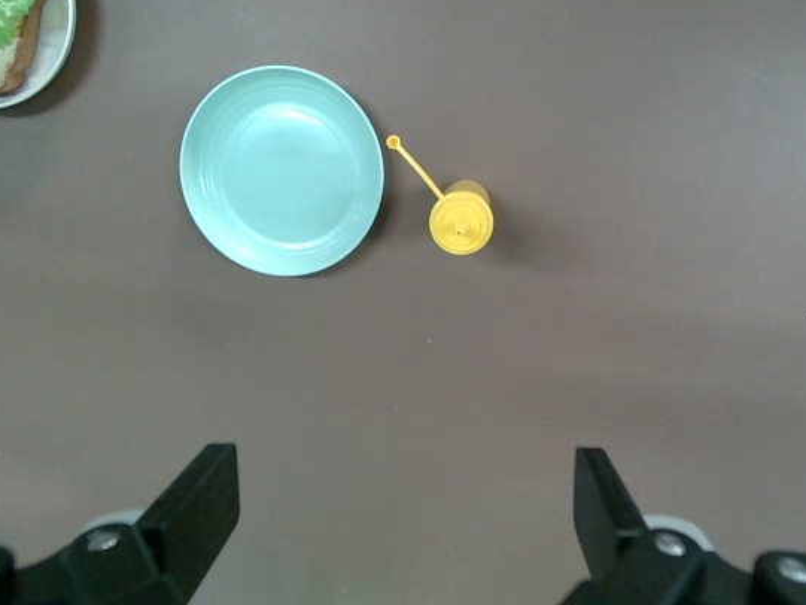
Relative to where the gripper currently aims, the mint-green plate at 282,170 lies 14.9 cm left and 9.0 cm up.
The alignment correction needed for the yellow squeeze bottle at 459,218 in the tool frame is 2.1 cm right and 5.3 cm up.
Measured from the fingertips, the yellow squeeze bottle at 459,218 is 27.1 cm away.
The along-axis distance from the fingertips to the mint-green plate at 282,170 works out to 41.5 cm.
